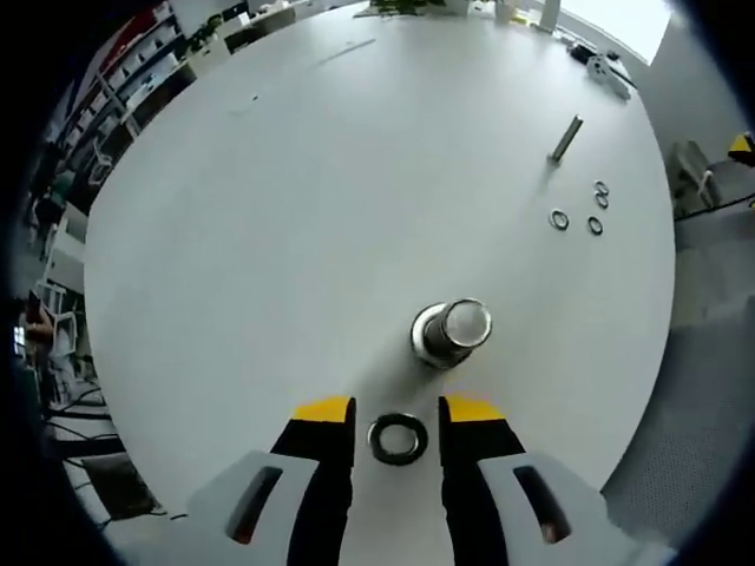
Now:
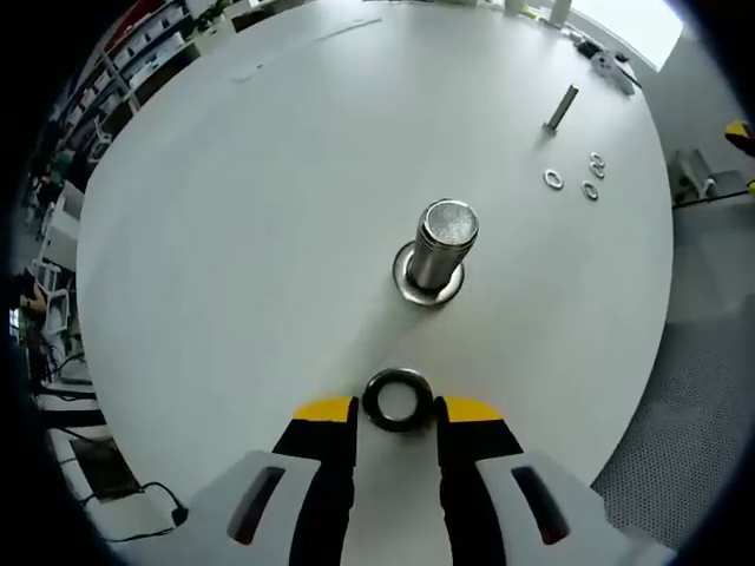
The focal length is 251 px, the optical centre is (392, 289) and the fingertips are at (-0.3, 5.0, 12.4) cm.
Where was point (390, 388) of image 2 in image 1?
[392, 430]
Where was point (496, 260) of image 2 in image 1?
[506, 299]
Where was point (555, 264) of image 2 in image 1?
[560, 307]
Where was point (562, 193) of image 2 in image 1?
[567, 232]
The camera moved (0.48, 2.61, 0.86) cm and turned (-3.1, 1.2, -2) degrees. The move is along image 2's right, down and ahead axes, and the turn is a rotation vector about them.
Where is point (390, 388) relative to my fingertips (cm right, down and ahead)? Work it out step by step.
Same point in image 1: (392, 430)
Lens distortion: too large to triangulate
Estimated depth ≈ 12.8 cm
Right of the camera ≈ -0.1 cm
Down from the camera ≈ 5.4 cm
Offset = (right, down, depth) − fingertips = (-0.1, 5.4, 12.8) − (-0.3, 5.0, 12.4) = (0.2, 0.4, 0.4) cm
Between the fingers? yes
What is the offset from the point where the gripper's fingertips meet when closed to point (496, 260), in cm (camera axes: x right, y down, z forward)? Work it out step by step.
Same point in image 1: (506, 299)
Lens distortion: too large to triangulate
Estimated depth ≈ 14.5 cm
Right of the camera ≈ 6.4 cm
Down from the camera ≈ -1.8 cm
Offset = (right, down, depth) − fingertips = (6.4, -1.8, 14.5) − (-0.3, 5.0, 12.4) = (6.7, -6.8, 2.1) cm
Between the fingers? no
